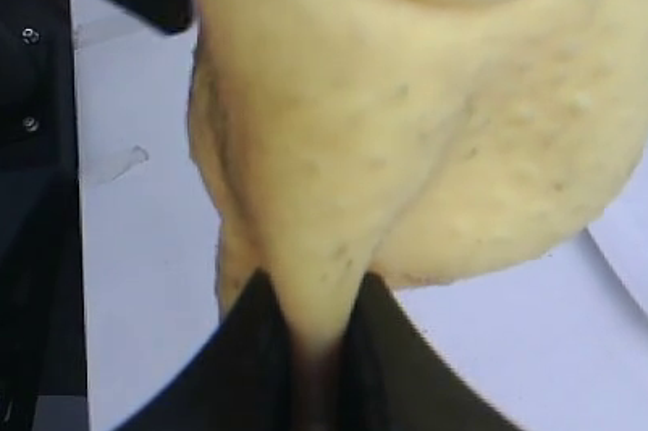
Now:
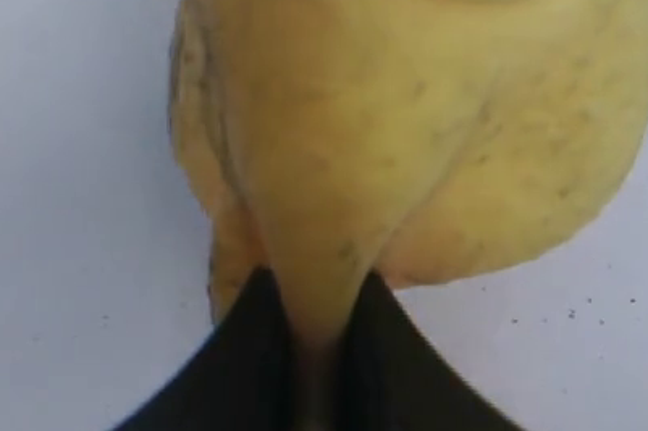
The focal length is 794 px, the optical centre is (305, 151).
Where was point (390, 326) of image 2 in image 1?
on the gripper
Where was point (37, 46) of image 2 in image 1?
hidden
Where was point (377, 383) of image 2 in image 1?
on the gripper
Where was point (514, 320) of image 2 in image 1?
out of view
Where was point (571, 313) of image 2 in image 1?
out of view
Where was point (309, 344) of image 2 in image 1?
on the gripper
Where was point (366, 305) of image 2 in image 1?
on the gripper
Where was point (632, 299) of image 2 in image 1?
out of view
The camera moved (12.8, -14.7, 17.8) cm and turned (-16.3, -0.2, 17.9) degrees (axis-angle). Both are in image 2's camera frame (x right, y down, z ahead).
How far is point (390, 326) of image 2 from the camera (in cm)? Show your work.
Same point in image 1: it moves with the camera, so can't triangulate
Estimated depth ≈ 9.7 cm
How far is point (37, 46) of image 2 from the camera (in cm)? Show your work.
Same point in image 1: hidden, so can't triangulate
Estimated depth ≈ 25.2 cm
